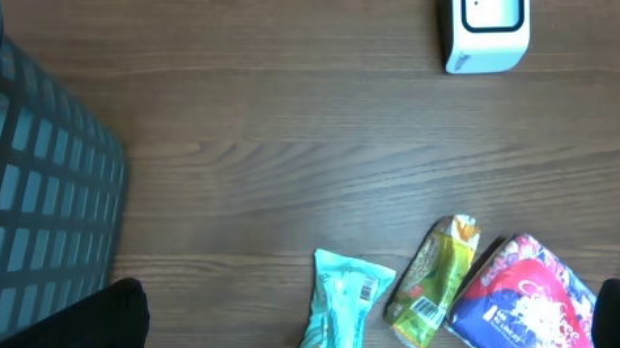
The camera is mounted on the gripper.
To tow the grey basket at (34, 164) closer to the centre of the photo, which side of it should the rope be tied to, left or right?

right

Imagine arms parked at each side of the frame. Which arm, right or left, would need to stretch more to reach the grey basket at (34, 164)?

right

